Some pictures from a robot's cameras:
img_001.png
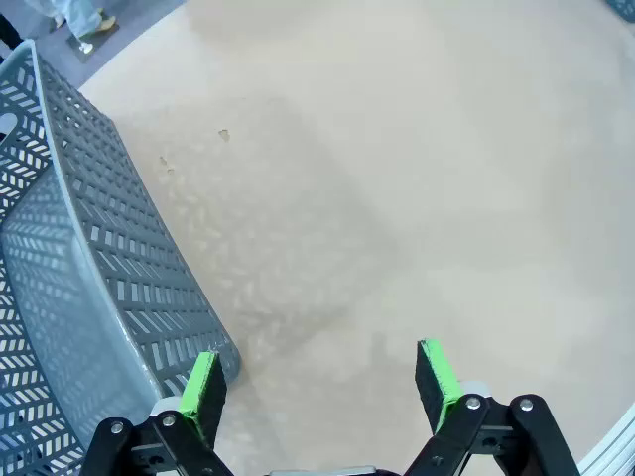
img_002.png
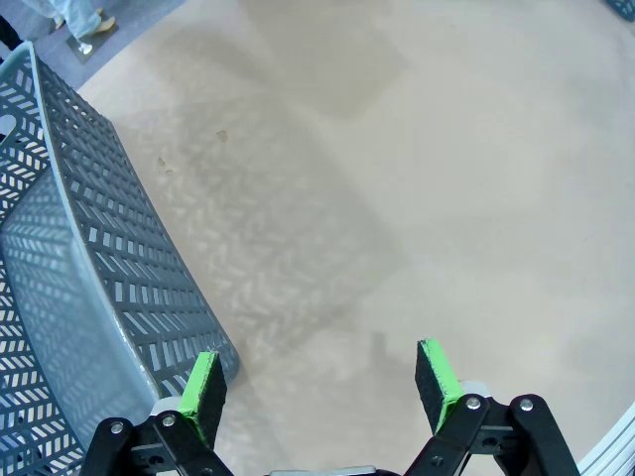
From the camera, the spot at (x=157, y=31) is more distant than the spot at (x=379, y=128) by 52 millimeters.
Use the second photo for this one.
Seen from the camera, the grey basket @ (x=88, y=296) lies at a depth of 272 millimeters.
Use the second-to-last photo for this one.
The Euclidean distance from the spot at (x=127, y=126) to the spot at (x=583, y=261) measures 416 millimeters.
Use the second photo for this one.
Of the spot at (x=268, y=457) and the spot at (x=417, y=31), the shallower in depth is the spot at (x=268, y=457).
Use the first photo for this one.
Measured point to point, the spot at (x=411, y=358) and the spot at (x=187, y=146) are 244 millimeters apart.
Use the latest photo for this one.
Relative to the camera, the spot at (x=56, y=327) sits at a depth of 272 millimeters.
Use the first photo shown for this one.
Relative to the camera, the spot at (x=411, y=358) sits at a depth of 235 millimeters.
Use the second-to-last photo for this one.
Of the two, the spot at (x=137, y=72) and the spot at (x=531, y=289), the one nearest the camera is the spot at (x=531, y=289).
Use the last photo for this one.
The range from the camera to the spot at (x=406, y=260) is 246 millimeters.
